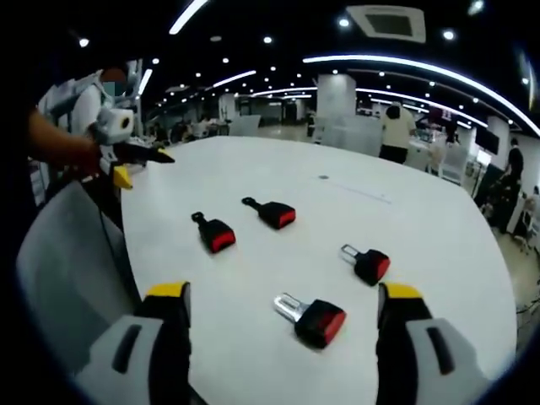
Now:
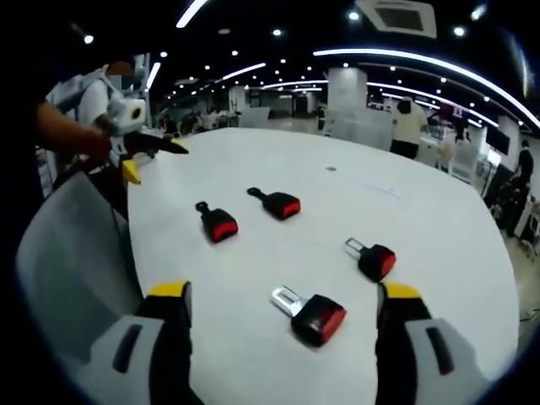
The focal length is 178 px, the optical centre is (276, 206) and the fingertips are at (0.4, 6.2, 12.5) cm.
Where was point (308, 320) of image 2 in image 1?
[311, 324]
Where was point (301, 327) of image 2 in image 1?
[304, 331]
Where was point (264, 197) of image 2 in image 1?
[259, 207]
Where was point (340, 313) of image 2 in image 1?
[341, 316]
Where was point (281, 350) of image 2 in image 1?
[283, 353]
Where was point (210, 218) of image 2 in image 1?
[207, 229]
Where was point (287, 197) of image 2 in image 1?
[282, 207]
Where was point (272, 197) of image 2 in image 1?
[267, 207]
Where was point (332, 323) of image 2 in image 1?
[334, 326]
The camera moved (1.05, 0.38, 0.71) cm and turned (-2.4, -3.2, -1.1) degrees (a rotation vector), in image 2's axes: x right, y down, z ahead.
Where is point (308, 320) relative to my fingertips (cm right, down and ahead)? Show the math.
Same point in image 1: (311, 324)
Lens distortion: significant, but it mostly cancels in the depth
Without the rotation = (311, 324) rotated by (2.4, 3.2, 1.1) degrees = (318, 316)
Shift in x = 318 - 308 = 10 px
Pixels from centre = 318 - 276 = 42 px
Depth = (focal length * move right - pixels from centre * move ahead) / shift = (178 * 1.05 - 42 * 0.71) / 10 = (186.9 - 29.82) / 10 = 157.08 / 10 = 15.7 cm
Right of the camera ≈ 3.4 cm
Down from the camera ≈ 12.0 cm
From the fingertips = (right, down, depth) - fingertips = (3.4, 12.0, 15.7) - (0.4, 6.2, 12.5) = (3.0, 5.8, 3.2) cm
Is that point where the fingertips would close? no
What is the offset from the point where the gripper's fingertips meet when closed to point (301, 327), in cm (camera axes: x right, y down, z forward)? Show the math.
Same point in image 1: (304, 331)
Lens distortion: too large to triangulate
Depth ≈ 14.9 cm
Right of the camera ≈ 2.6 cm
Down from the camera ≈ 12.2 cm
From the fingertips = (right, down, depth) - fingertips = (2.6, 12.2, 14.9) - (0.4, 6.2, 12.5) = (2.2, 6.0, 2.4) cm
Is that point where the fingertips would close? no
